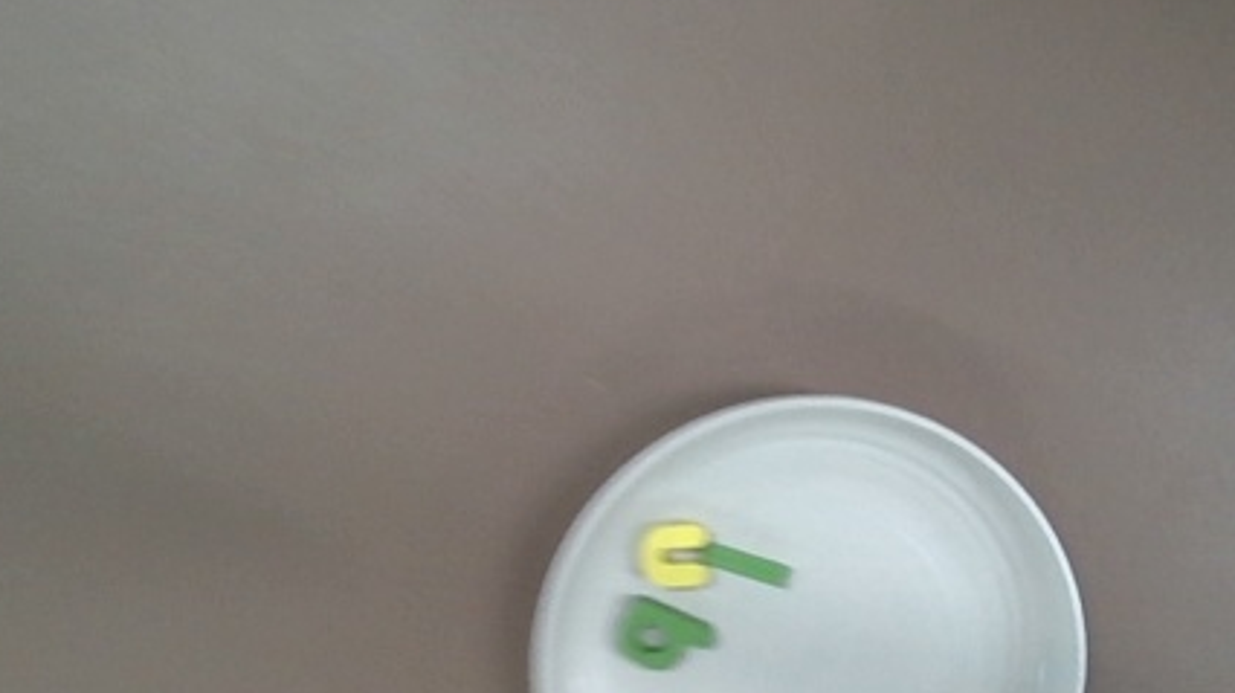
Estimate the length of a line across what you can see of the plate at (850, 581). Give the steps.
Actual size ~ 19.9 cm
Edges: (531, 662), (1082, 662)
Size in the image = 1082 - 531 = 551 px
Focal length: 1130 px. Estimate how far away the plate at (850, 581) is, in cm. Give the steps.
Distance from the camera = focal length * actual size / size in the image = 1130 * 19.9 / 551 = 40.8 cm
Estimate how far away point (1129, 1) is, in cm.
39.4
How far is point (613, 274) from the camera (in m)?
0.406
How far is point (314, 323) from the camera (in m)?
0.408
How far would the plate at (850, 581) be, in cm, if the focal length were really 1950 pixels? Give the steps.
Distance from the camera = focal length * actual size / size in the image = 1950 * 19.9 / 551 = 70.4 cm
